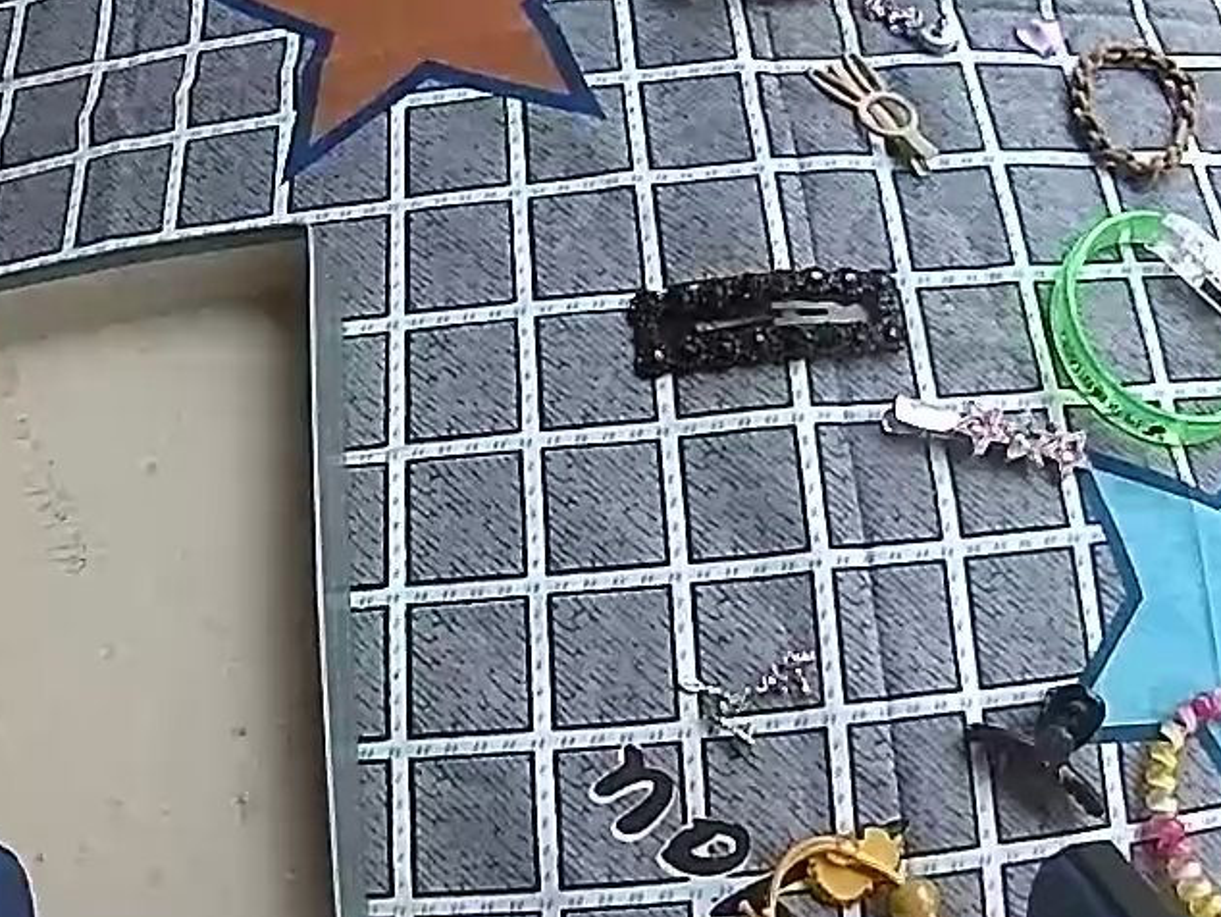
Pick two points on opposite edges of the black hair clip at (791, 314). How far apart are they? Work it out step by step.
Physical size: about 8.3 cm
Edge pixels: (632, 335), (897, 301)
Apparent size = sqrt((897 - 632)^2 + (335 - 301)^2) = 267 px
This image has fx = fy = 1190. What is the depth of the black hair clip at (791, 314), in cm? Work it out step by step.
Distance = focal length * physical size / apparent size = 1190 * 8.3 / 267 = 37.0 cm
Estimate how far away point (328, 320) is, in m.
0.34
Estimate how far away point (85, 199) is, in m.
0.39
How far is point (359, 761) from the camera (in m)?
0.32
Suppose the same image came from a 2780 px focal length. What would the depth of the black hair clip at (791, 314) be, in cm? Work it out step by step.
Distance = focal length * physical size / apparent size = 2780 * 8.3 / 267 = 86.4 cm
